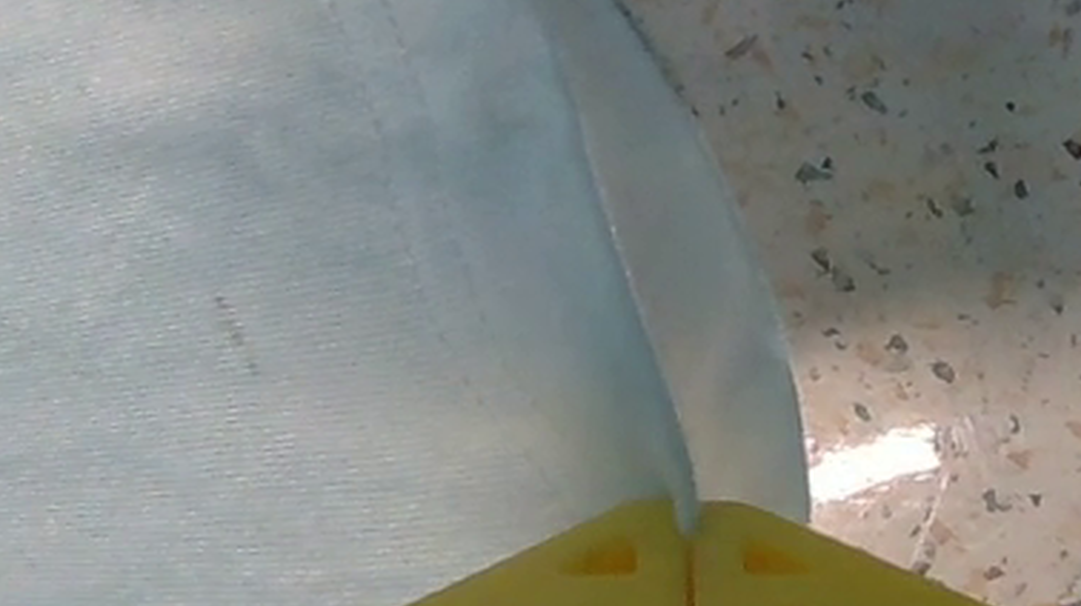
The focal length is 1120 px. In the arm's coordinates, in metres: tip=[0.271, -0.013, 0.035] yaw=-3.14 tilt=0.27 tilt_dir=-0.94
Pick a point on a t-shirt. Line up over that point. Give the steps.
T-shirt: pixel (187, 164)
Going straight down, the gripper lands at: (721, 451)
Error right in the image ≈ -0.058 m
Error up in the image ≈ 0.026 m
Image right, in the arm's axes = (cos(yaw), sin(yaw)) = (cos(-3.14), sin(-3.14)) = (-1.000, -0.002)
Image up, in the arm's axes = (-sin(yaw), cos(yaw)) = (0.002, -1.000)
Move = error right × image right + error up × image up = -0.058 × (-1.000, -0.002) + 0.026 × (0.002, -1.000) = (0.058, -0.026) m
Target = tip + move = (0.271, -0.013) + (0.058, -0.026) = (0.329, -0.039) m
Length of the move = √(0.058² + (-0.026)²) = 0.064 m
Lined up before the move (within 0.02 m)? 0.064 ≥ 0.02, so no
